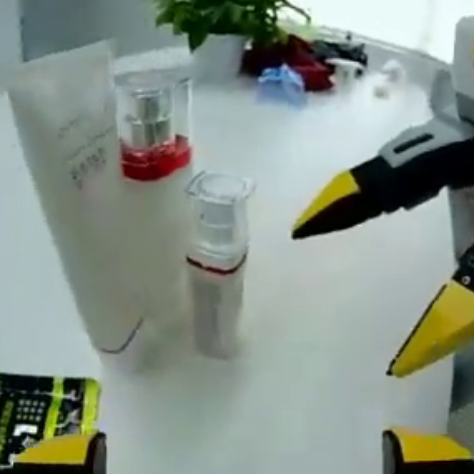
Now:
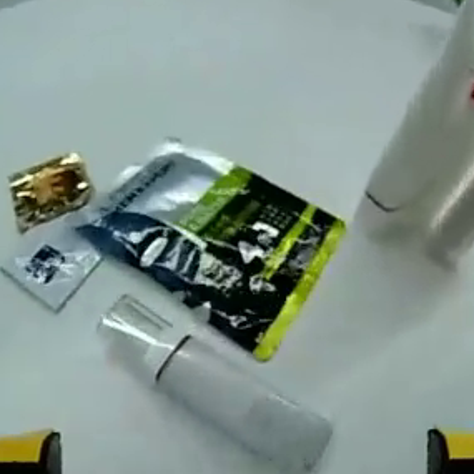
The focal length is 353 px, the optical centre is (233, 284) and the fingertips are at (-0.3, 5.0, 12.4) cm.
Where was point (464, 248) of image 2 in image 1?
[229, 331]
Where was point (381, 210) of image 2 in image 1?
[113, 354]
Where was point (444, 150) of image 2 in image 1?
[136, 255]
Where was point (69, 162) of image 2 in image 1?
out of view
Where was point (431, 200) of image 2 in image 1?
[167, 301]
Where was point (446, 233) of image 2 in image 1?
[201, 329]
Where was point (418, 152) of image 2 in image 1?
[100, 283]
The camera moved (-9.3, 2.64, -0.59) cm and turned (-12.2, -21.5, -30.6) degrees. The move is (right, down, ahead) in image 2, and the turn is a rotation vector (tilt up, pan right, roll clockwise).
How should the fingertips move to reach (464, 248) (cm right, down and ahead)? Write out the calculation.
In image 1: (229, 331)
Lens distortion: too large to triangulate
Depth ≈ 21.1 cm
Right of the camera ≈ 16.4 cm
Down from the camera ≈ -2.6 cm
Offset = (right, down, depth) - fingertips = (16.4, -2.6, 21.1) - (-0.3, 5.0, 12.4) = (16.7, -7.6, 8.7) cm
Between the fingers? no
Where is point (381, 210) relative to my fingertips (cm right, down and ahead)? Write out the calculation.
In image 1: (113, 354)
Lens distortion: too large to triangulate
Depth ≈ 21.7 cm
Right of the camera ≈ 9.9 cm
Down from the camera ≈ -5.0 cm
Offset = (right, down, depth) - fingertips = (9.9, -5.0, 21.7) - (-0.3, 5.0, 12.4) = (10.2, -10.0, 9.3) cm
Between the fingers? no
